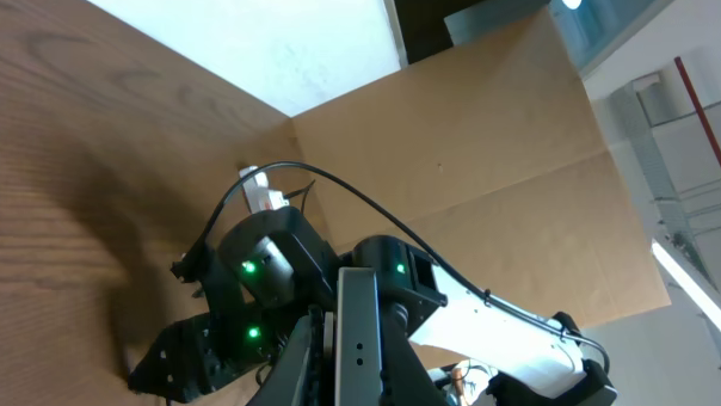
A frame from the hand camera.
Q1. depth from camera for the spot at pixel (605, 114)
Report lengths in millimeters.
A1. 3204 mm

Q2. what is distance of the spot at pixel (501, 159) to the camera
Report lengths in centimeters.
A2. 102.2 cm

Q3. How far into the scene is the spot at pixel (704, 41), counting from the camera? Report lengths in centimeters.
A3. 211.1 cm

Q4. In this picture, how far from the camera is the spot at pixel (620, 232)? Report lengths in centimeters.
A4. 96.5 cm

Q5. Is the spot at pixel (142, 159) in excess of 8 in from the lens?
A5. Yes

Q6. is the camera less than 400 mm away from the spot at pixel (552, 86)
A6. No

